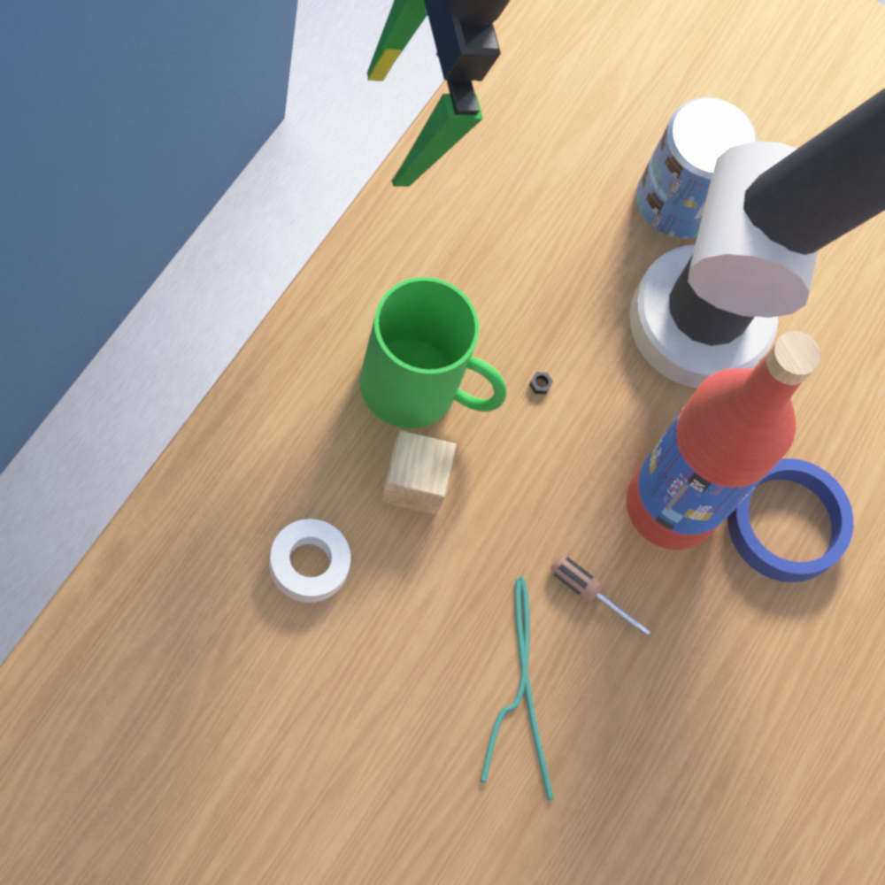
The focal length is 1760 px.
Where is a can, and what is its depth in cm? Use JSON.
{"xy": [688, 164], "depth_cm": 138.1}
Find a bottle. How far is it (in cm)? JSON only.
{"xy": [720, 446], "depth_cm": 120.1}
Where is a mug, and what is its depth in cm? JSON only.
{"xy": [427, 341], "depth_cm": 140.5}
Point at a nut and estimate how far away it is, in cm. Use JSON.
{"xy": [543, 377], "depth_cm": 141.3}
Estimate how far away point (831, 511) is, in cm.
140.5
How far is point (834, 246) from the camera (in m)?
1.50
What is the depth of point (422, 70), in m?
2.46
